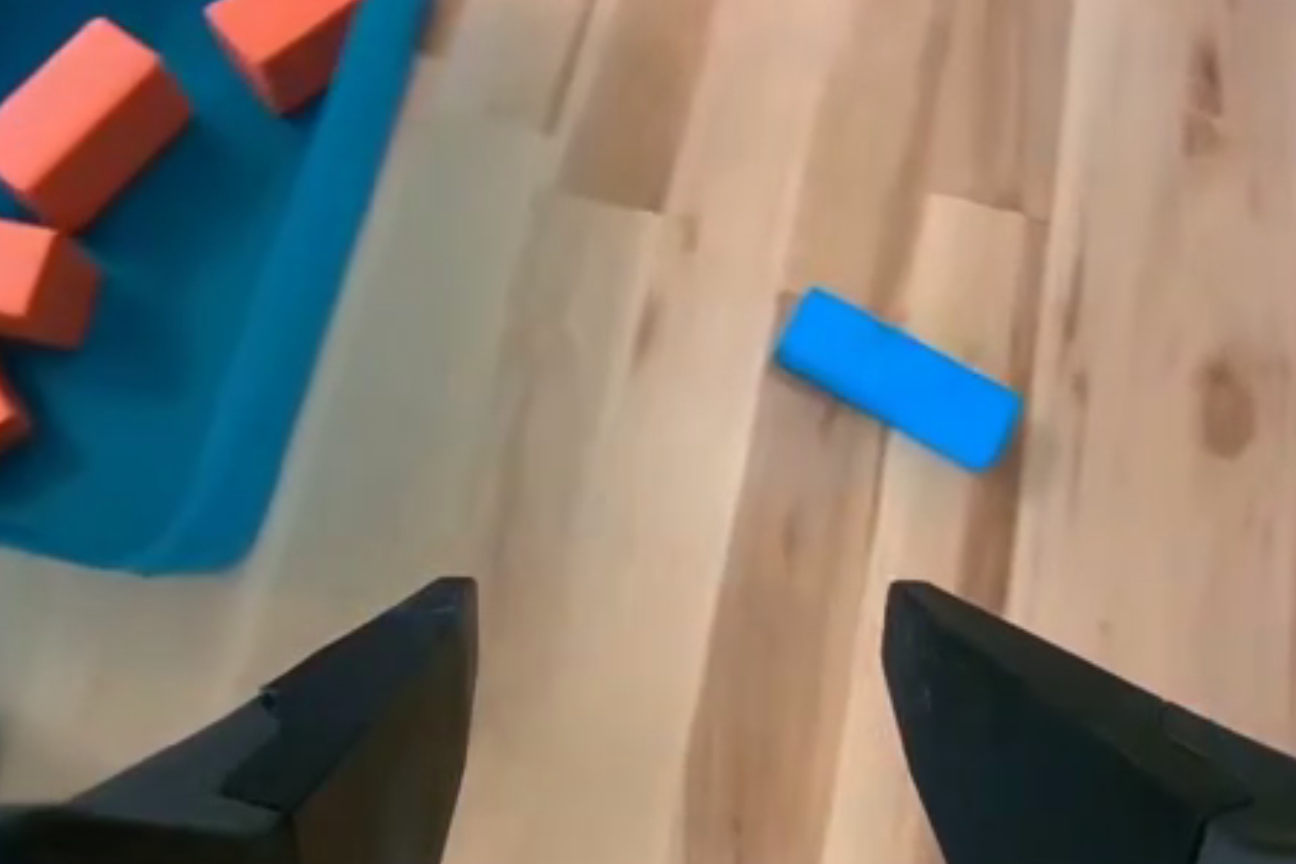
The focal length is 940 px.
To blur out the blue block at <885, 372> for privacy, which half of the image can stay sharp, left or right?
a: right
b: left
b
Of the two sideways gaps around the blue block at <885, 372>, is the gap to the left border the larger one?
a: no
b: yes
b
